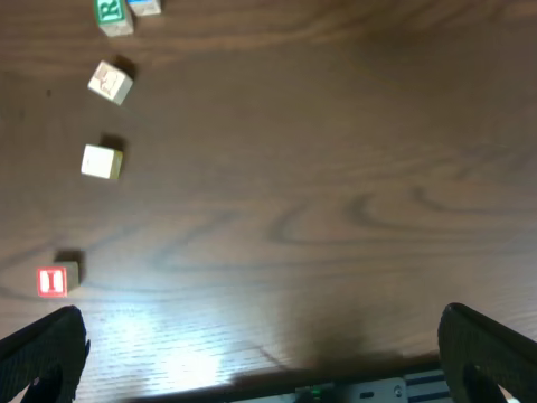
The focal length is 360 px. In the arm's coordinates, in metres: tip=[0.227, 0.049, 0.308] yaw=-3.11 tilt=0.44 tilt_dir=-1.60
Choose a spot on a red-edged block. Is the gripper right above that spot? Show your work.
Red-edged block: pixel (52, 275)
Going straight down, the gripper lands at: (249, 232)
Error right in the image ≈ -0.208 m
Error up in the image ≈ -0.043 m
Image right, in the arm's axes = (cos(yaw), sin(yaw)) = (cos(-3.11), sin(-3.11)) = (-1.000, -0.032)
Image up, in the arm's axes = (-sin(yaw), cos(yaw)) = (0.032, -1.000)
Move = error right × image right + error up × image up = -0.208 × (-1.000, -0.032) + (-0.043) × (0.032, -1.000) = (0.207, 0.050) m
Goal = tip + move = (0.227, 0.049) + (0.207, 0.050) = (0.434, 0.099) m
Length of the move = √(0.207² + 0.050²) = 0.213 m
Lined up (within 0.02 m)? 0.213 ≥ 0.02, so no
